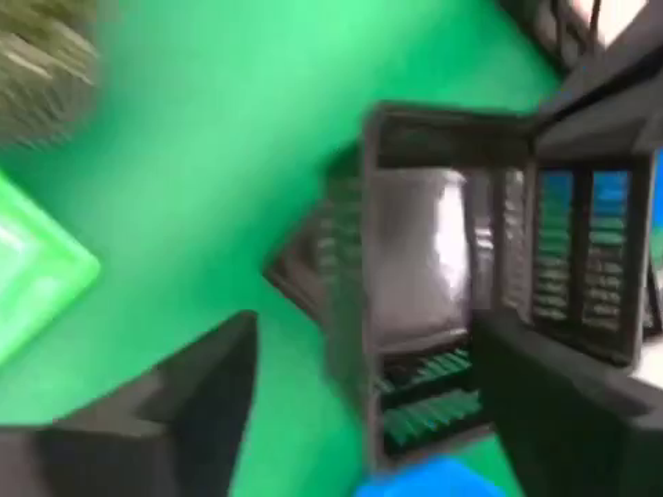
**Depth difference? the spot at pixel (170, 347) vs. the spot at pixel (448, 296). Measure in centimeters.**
roughly 13.3 cm

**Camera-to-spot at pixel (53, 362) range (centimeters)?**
roughly 30.4 cm

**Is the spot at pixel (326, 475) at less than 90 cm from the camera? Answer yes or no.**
yes

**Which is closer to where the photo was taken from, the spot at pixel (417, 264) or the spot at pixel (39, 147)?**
the spot at pixel (417, 264)

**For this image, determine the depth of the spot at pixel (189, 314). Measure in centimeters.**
roughly 34.3 cm

